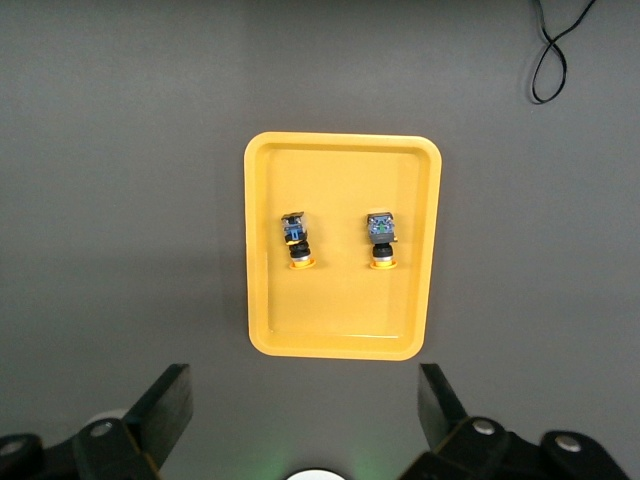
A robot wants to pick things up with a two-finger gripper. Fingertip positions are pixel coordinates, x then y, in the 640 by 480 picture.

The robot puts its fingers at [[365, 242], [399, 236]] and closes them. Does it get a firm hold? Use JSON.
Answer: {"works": true}

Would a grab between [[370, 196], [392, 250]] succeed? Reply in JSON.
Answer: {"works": false, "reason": "finger_hits_object"}

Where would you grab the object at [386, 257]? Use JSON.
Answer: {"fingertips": [[362, 241], [402, 238]]}

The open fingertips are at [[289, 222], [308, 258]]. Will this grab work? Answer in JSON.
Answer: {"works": false, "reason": "too_narrow"}

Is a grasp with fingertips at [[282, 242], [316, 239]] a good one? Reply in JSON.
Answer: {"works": true}

